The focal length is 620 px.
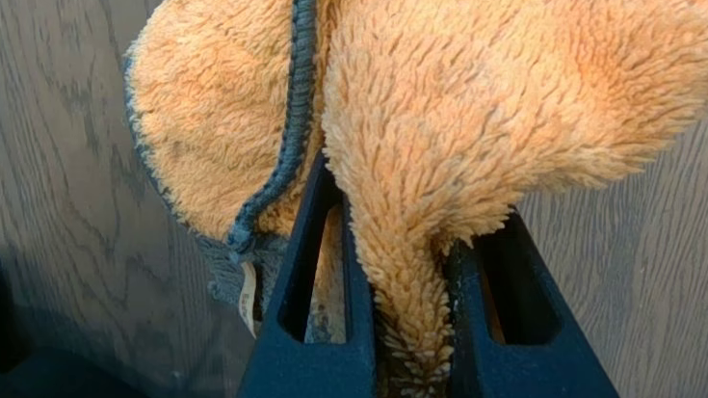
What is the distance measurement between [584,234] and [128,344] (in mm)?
402

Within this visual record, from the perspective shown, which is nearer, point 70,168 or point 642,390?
point 70,168

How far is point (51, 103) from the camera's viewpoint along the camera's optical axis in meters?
0.47

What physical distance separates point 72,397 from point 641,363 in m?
0.47

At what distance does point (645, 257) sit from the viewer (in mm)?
512

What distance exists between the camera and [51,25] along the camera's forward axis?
0.45 metres

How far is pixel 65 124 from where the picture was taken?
0.48m

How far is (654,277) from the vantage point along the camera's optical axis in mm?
518

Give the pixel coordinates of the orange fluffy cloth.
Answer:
[501, 15]

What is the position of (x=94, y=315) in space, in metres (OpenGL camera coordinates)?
(-0.227, -0.101, -0.541)

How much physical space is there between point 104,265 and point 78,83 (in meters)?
0.15

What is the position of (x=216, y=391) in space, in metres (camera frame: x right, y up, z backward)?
(-0.125, -0.172, -0.563)

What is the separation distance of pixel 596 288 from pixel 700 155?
13.5 cm

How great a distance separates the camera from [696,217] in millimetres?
496

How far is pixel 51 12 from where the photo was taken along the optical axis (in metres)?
0.45

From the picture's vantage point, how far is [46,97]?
47.3 cm
